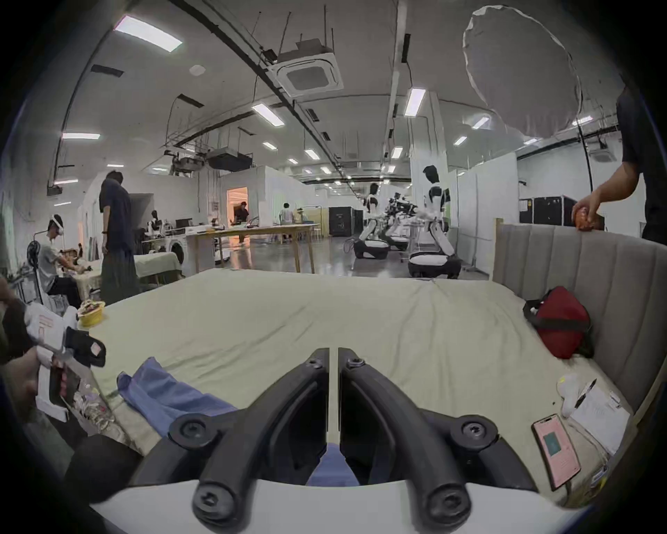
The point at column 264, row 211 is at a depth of 217.3 cm.
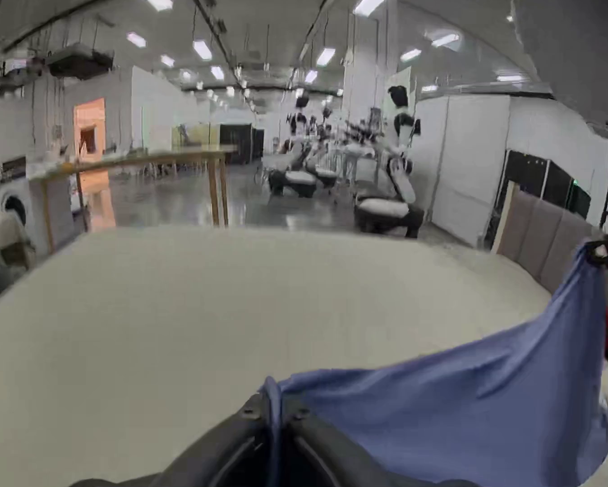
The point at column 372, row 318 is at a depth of 53.3 cm.
